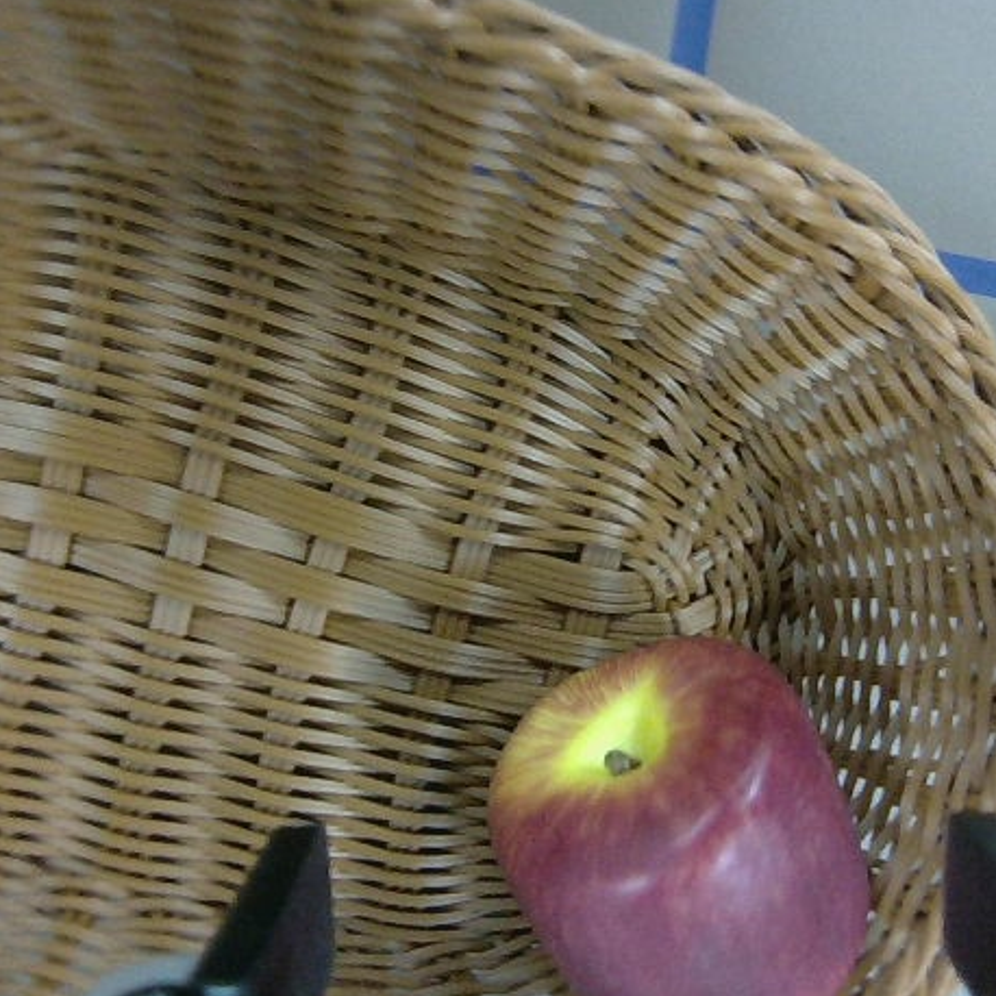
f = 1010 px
how much left or right till im lined up with the apple near (675, 831)
Roughly is fine.
Right 12 mm
How far must you still advance to be level with the apple near (675, 831)?
[A] 216 mm [B] 128 mm [C] 76 mm [D] 45 mm
D
